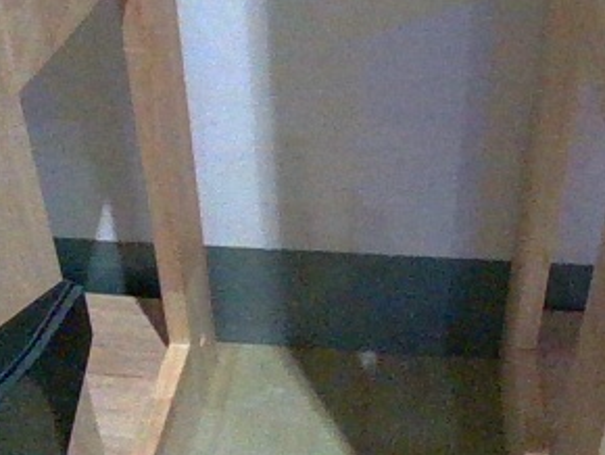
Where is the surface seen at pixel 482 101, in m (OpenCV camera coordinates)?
(0.128, -0.089, 0.580)

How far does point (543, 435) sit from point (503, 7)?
307mm

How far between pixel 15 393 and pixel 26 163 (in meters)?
0.258

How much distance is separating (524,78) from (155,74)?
0.248 meters

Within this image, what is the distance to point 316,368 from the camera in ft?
2.401

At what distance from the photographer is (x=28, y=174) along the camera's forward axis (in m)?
0.328

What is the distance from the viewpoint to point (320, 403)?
70.5 cm

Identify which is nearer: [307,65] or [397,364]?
[307,65]

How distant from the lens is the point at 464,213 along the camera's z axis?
650 millimetres

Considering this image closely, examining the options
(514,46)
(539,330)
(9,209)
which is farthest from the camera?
(539,330)

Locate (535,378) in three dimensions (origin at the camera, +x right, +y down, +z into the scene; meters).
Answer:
(0.180, 0.116, 0.648)

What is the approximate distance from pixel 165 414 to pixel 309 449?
12.5cm

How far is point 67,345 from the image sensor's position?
0.096 m

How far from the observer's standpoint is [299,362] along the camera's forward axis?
738mm

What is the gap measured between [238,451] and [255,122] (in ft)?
0.857

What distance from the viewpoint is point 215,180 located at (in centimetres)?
65.4

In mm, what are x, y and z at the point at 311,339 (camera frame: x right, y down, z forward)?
(9, 97, 746)

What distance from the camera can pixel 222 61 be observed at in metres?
0.581

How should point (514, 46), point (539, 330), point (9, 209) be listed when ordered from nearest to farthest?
point (9, 209)
point (514, 46)
point (539, 330)

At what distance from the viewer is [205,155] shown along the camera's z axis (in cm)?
63.6

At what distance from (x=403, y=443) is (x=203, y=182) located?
0.854 feet
